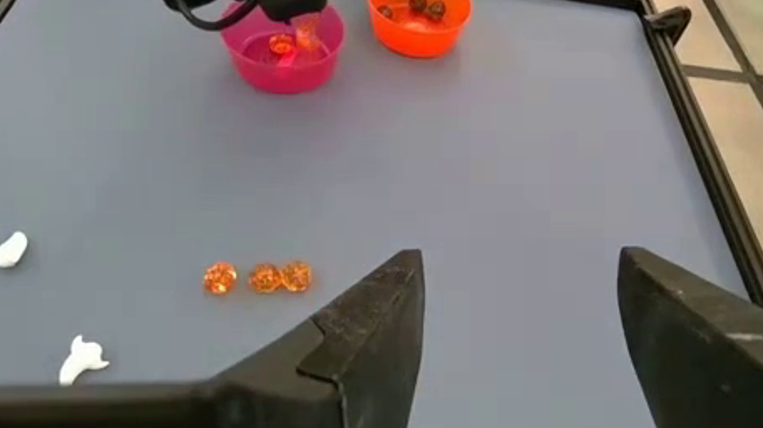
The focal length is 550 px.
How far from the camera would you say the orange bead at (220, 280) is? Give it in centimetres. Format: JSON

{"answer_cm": 40.4}

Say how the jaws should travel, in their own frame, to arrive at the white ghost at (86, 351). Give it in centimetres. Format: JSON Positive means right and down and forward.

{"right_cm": -26.3, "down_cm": 17.3, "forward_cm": 20.3}

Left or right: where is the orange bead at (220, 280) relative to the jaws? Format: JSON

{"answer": "left"}

